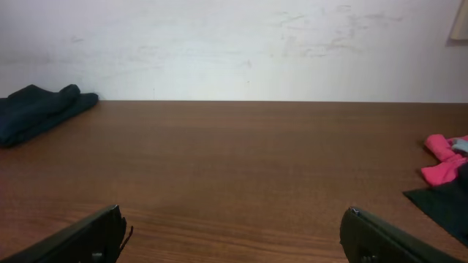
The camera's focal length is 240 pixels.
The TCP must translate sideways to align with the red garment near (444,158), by 32.2 cm to the right.
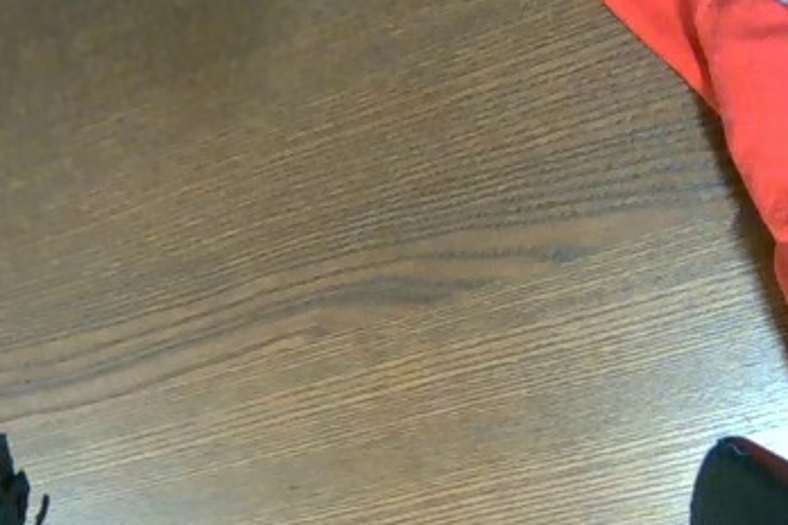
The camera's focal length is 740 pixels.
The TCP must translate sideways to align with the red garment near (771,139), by 12.7 cm to the right.
